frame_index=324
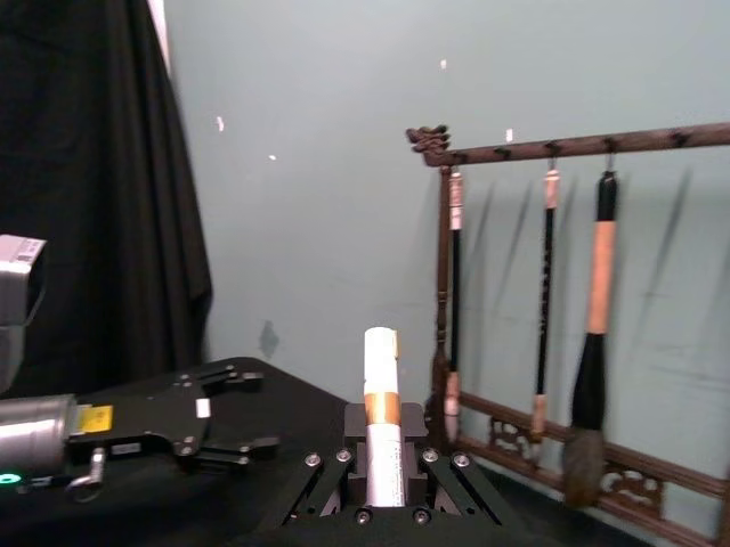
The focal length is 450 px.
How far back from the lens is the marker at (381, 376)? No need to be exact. ~161 millimetres.
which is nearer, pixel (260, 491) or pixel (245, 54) Pixel (260, 491).
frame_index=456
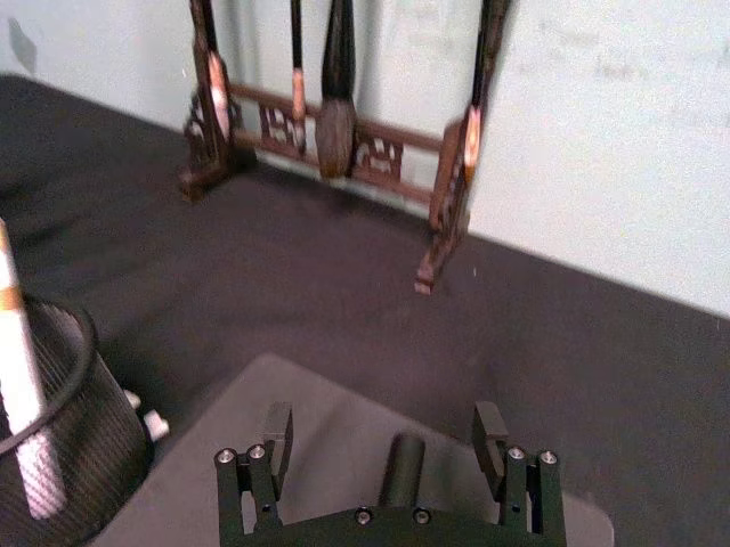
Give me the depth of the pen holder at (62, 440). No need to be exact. ~177 millimetres.
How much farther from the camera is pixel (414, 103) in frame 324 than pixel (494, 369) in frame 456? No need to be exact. 213 millimetres.
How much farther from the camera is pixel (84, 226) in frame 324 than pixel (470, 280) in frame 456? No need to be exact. 484 millimetres.
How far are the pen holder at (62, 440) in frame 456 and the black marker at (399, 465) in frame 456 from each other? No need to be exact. ~155 millimetres.
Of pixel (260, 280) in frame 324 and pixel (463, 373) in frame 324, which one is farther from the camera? Pixel (260, 280) in frame 324.
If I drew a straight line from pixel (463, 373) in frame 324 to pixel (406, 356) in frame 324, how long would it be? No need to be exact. ~90 millimetres.
